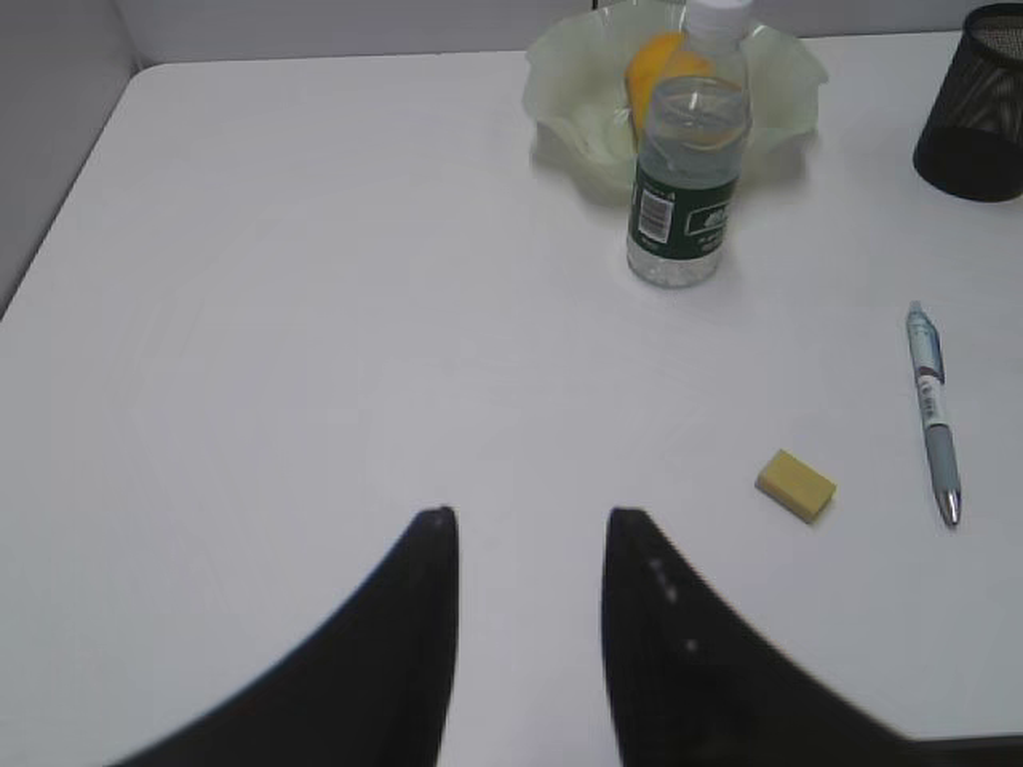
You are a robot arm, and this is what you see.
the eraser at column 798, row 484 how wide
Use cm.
2.3 centimetres
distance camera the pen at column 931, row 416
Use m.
0.413 metres
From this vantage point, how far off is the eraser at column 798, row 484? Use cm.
38.5 centimetres
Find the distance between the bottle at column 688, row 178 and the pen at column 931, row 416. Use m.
0.178 metres
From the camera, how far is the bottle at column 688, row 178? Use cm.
42.9 centimetres
